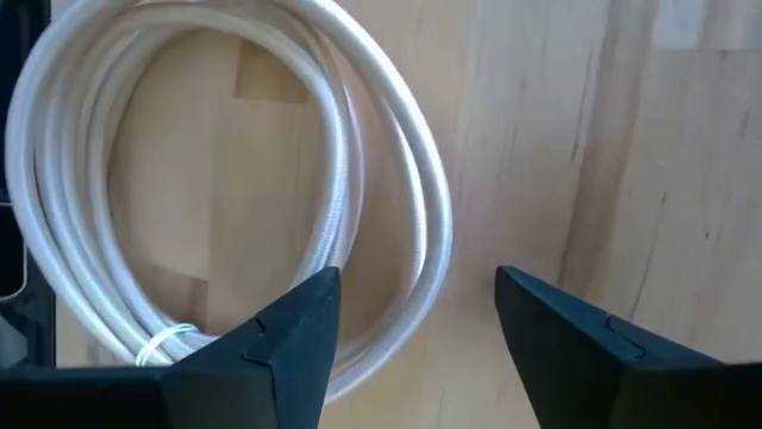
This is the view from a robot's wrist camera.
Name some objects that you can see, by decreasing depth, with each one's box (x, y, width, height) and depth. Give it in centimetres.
1. black plastic device: [0, 0, 55, 368], 17.4 cm
2. coiled white tube: [6, 0, 446, 402], 13.0 cm

